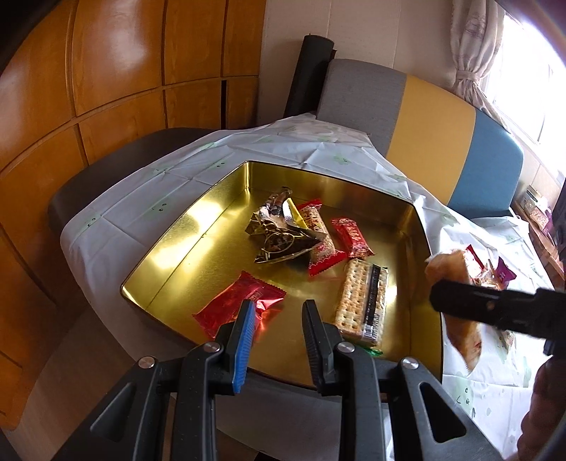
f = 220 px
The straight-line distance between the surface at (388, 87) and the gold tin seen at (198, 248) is 1.023 meters.
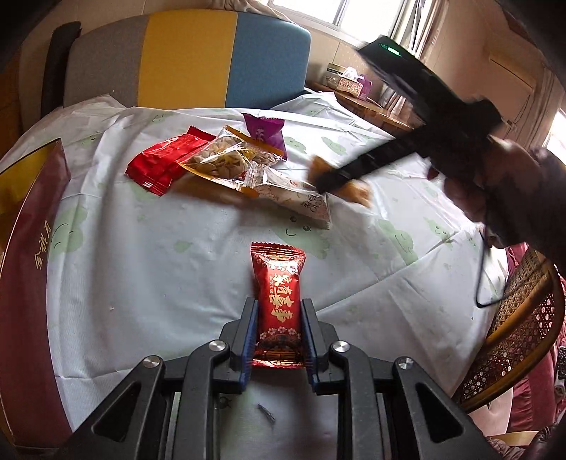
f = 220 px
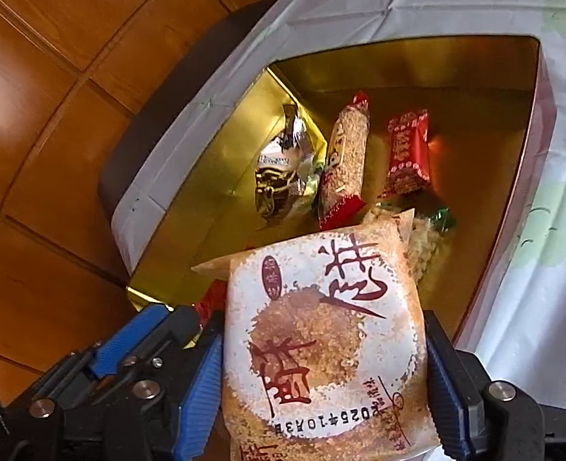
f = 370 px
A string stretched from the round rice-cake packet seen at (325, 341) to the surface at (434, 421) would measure 0.039 meters.
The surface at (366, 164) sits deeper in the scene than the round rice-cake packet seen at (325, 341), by 0.168 meters.
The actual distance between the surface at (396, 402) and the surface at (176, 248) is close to 0.285 meters.
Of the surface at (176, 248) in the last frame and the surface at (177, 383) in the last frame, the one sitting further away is the surface at (176, 248) in the last frame.
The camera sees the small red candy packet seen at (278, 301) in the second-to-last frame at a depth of 0.114 meters.
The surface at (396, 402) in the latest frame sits 0.093 meters from the camera.
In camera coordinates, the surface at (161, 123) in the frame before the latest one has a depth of 0.240 meters.
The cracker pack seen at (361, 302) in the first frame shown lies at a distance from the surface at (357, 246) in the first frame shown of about 0.080 meters.
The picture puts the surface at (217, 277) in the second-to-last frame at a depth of 0.132 meters.
